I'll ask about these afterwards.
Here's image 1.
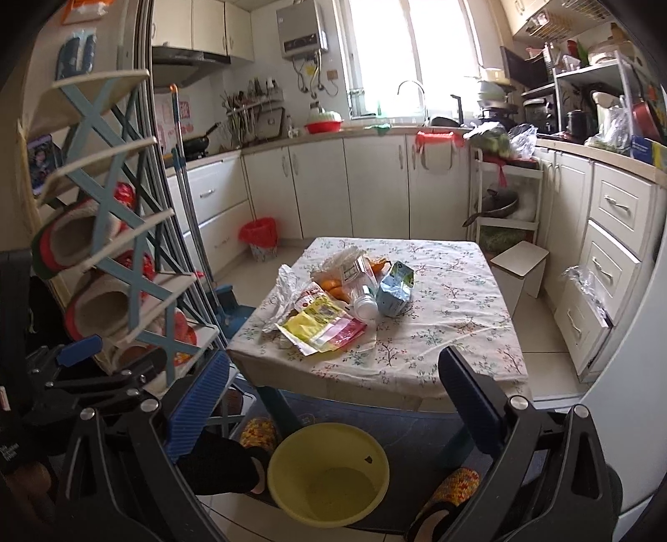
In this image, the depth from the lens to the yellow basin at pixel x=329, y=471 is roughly 0.46 metres.
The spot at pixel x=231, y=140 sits 2.02 metres from the camera.
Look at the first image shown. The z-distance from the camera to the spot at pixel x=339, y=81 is 1.64 metres.
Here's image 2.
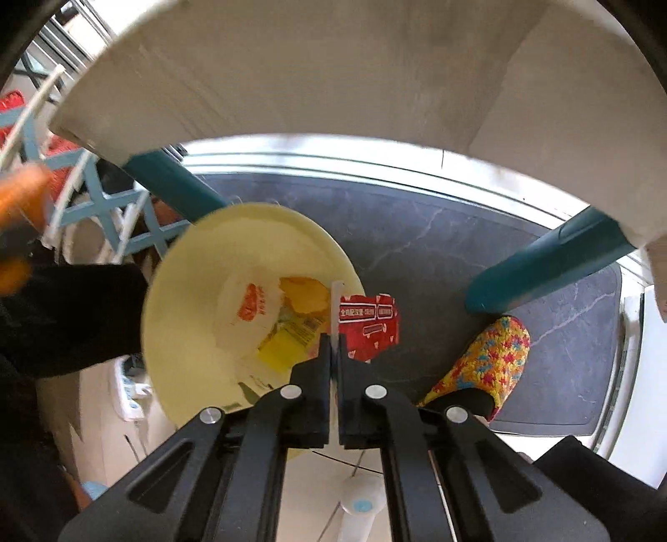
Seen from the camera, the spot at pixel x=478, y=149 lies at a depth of 0.09 metres.
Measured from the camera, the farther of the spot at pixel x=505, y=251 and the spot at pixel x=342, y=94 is the spot at pixel x=505, y=251.
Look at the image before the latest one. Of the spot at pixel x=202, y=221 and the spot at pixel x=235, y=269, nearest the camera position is the spot at pixel x=202, y=221.
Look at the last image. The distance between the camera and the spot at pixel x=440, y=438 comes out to 0.06 metres.
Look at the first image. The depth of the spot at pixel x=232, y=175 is 1.59 metres.
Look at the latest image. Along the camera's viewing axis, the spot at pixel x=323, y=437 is 0.06 metres out.
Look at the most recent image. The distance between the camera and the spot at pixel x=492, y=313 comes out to 0.39 metres.
